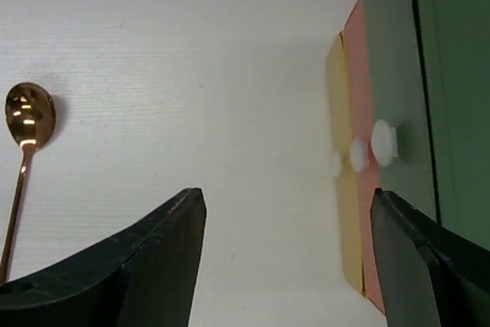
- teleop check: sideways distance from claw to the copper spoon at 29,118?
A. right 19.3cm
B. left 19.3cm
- B. left 19.3cm
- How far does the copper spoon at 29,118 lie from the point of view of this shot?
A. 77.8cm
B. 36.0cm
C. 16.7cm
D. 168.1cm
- B. 36.0cm
